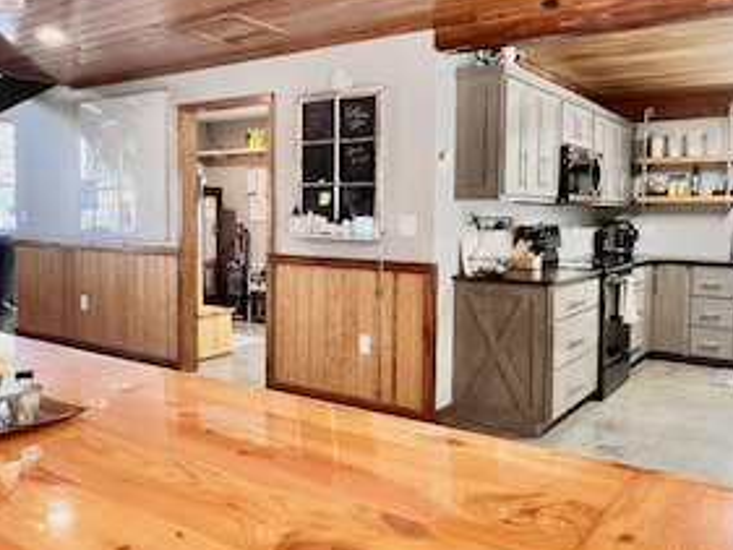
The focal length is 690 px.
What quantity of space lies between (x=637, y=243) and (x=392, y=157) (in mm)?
3307

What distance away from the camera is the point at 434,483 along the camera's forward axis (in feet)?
3.93

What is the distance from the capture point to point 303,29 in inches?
169

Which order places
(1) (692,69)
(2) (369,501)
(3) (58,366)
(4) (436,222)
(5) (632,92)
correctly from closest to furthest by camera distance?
(2) (369,501) → (3) (58,366) → (4) (436,222) → (1) (692,69) → (5) (632,92)

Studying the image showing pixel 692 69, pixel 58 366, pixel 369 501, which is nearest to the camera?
pixel 369 501

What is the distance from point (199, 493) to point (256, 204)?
25.7ft

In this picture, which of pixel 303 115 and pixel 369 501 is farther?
pixel 303 115

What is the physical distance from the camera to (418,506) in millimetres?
1107

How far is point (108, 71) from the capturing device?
5.61m

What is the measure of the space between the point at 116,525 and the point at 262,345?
18.5ft

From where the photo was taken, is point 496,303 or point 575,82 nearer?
point 496,303

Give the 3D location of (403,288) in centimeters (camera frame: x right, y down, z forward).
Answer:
(23, 7, 428)

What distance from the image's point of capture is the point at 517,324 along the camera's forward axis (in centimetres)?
408

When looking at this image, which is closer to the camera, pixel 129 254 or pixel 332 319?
pixel 332 319

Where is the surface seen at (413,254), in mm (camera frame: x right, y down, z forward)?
(298, -138, 4260)

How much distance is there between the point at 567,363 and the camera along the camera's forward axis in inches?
168

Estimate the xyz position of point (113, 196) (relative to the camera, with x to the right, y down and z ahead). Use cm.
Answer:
(-216, -68, 593)

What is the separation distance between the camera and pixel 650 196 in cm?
644

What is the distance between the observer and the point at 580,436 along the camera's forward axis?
406 centimetres

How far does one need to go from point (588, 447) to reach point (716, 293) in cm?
281

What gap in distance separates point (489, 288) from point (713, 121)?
3.46m

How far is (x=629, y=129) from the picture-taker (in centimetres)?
648

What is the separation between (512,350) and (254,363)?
2.58 meters
